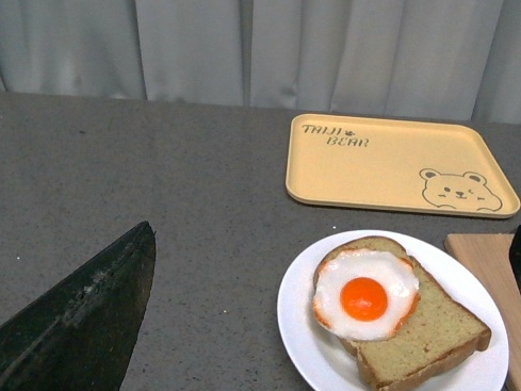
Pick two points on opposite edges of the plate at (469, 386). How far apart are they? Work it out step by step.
Real size ≈ 20.1 cm
Edges: (278, 320), (501, 320)
Size in pixels = 501 - 278 = 223 px
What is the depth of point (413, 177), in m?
0.61
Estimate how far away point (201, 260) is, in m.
0.45
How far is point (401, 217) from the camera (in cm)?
53.3
